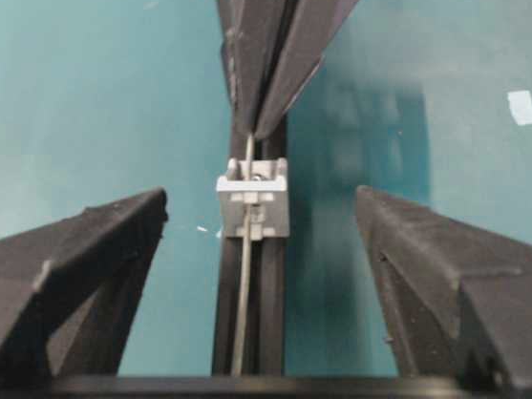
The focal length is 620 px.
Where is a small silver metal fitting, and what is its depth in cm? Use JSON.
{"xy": [264, 193], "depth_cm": 16.8}
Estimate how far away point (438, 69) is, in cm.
27.5
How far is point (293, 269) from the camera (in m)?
0.222
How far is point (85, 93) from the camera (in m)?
0.274
